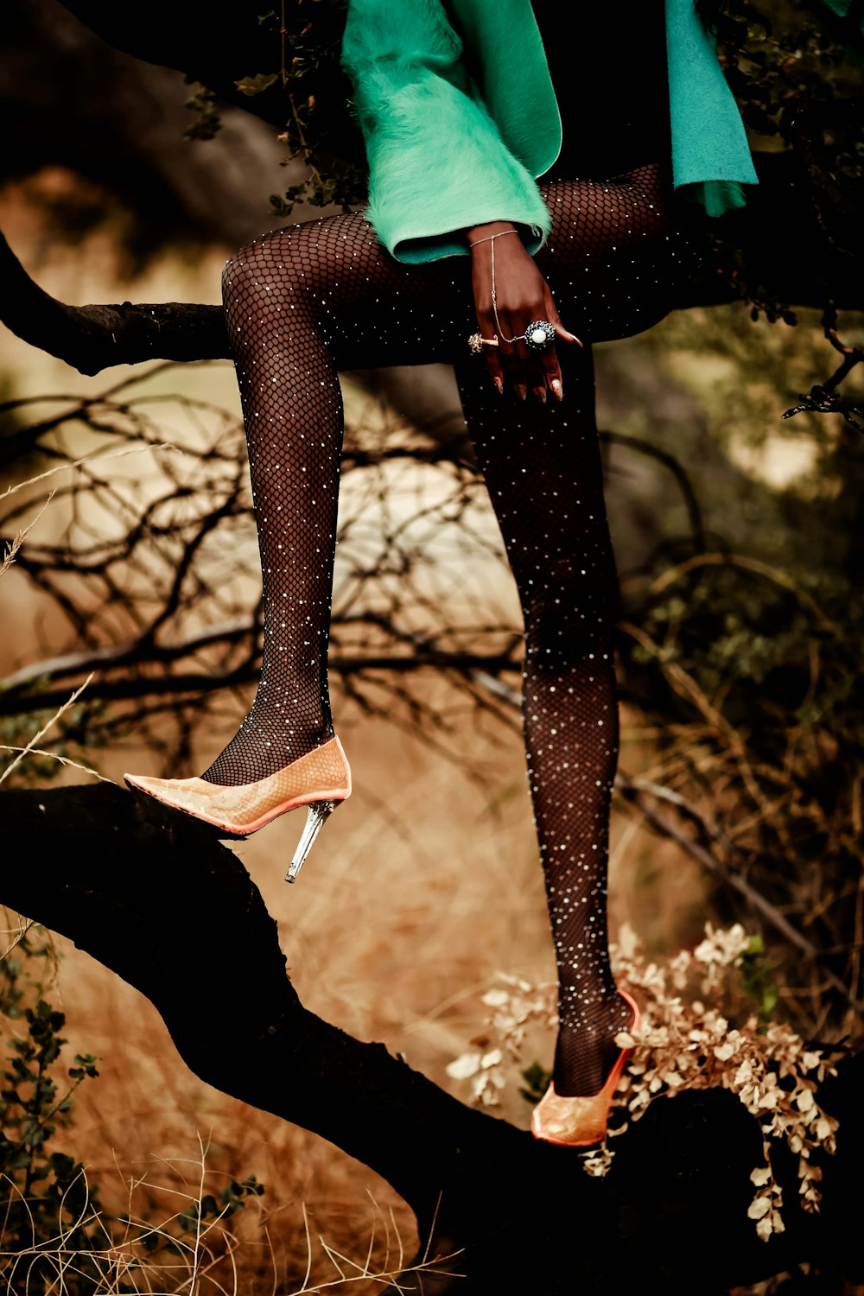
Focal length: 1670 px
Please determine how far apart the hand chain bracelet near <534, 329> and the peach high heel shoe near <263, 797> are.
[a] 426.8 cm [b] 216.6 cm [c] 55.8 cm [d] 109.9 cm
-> [c] 55.8 cm
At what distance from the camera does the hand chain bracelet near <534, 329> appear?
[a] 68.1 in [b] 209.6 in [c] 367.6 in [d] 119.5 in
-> [a] 68.1 in
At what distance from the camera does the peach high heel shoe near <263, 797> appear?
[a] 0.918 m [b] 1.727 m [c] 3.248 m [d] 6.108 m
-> [b] 1.727 m
